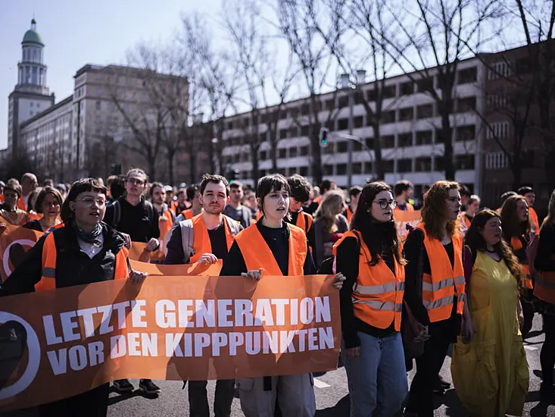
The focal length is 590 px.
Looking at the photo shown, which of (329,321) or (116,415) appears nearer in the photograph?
(329,321)

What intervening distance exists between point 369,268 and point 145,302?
1640mm

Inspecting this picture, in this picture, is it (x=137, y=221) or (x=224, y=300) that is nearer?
(x=224, y=300)

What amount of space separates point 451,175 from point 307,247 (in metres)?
20.0

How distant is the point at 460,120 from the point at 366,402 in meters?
55.2

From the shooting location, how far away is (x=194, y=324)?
168 inches

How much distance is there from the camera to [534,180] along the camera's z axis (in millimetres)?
50990

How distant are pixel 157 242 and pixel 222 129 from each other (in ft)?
108

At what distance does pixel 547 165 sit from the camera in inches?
910

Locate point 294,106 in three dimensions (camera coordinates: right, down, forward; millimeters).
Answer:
(1621, -9491, 55305)

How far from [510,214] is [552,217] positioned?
582 mm

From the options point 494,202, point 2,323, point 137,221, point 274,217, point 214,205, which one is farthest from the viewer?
point 494,202

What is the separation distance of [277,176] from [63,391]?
2.05m

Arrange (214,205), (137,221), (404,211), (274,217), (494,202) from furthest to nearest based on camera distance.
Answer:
(494,202) → (404,211) → (137,221) → (214,205) → (274,217)

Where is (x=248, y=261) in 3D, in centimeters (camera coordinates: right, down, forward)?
(-21, 39, 430)

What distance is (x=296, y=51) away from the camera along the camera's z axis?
91.2ft

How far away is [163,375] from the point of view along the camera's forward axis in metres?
4.13

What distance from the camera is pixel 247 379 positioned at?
4189mm

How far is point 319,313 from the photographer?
4.43 m

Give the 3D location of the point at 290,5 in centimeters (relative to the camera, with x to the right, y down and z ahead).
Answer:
(56, -884, 2588)

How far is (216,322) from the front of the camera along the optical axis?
4.28 m

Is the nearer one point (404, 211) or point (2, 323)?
point (2, 323)

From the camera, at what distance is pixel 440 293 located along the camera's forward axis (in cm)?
490
